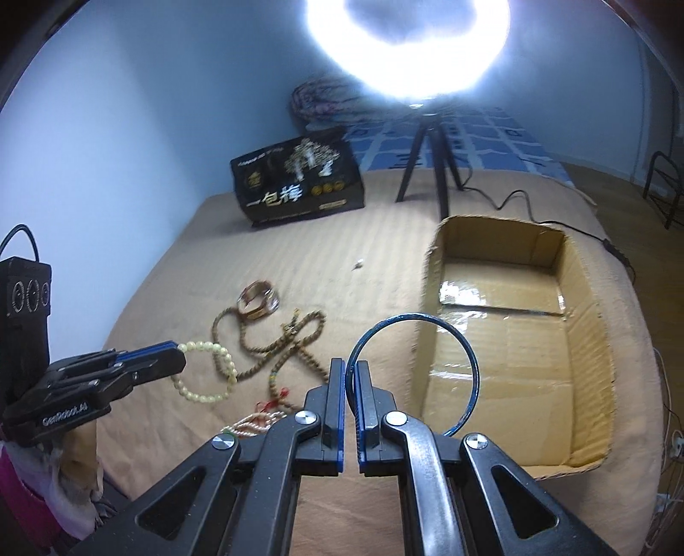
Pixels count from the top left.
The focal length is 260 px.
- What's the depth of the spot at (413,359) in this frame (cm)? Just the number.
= 18.8
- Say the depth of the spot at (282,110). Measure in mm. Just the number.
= 947
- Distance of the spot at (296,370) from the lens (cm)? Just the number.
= 27.8
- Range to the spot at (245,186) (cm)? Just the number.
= 44.8
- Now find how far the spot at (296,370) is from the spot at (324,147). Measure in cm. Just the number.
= 36.0
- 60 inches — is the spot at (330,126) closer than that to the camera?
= Yes
